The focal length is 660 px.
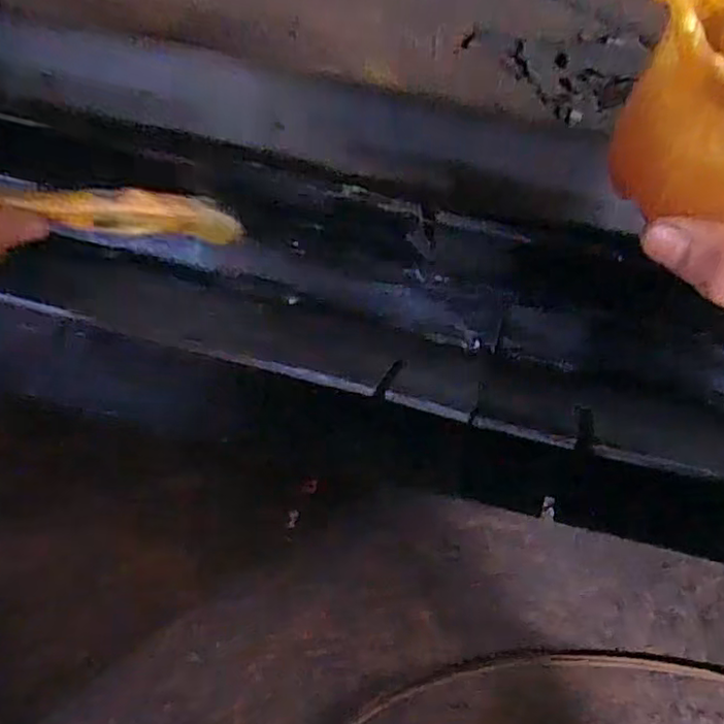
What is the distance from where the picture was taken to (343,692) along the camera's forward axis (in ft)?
1.773

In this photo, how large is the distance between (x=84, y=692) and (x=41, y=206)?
1.471 feet

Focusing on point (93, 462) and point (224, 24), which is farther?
point (224, 24)

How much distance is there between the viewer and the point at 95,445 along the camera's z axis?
622mm

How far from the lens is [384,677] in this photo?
541 mm

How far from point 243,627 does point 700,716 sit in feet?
1.328

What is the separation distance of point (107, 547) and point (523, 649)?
0.383m

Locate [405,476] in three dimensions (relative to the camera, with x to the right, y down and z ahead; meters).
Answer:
(0.040, 0.103, 0.573)

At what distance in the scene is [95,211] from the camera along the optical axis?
13.27 inches

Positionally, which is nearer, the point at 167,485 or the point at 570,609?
the point at 570,609

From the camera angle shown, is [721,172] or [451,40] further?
[451,40]

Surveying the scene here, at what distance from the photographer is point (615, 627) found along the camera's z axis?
1.745 feet

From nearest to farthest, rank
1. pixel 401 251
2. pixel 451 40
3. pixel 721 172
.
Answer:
1. pixel 721 172
2. pixel 401 251
3. pixel 451 40

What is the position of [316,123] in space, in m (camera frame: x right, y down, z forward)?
(-0.022, -0.126, 0.381)

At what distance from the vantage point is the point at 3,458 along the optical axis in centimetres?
62.5

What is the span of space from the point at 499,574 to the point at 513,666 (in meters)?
0.080

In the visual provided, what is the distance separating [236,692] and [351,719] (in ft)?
0.333

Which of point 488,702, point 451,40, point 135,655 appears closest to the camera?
point 488,702

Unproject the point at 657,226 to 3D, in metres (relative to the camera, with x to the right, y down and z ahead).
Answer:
(0.089, -0.040, 0.195)

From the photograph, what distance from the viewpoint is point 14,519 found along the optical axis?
62.2cm

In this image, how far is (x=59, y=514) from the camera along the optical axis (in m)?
0.619

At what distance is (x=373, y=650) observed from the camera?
54.9cm

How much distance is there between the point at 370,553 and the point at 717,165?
1.511ft
